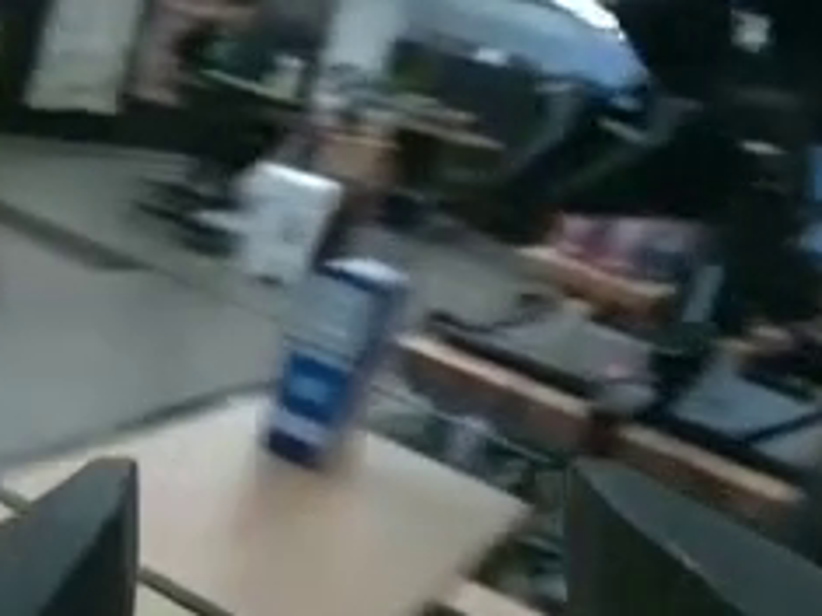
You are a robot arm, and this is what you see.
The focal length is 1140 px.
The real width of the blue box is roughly 6.1 cm.
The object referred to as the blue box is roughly 13.7 cm long.
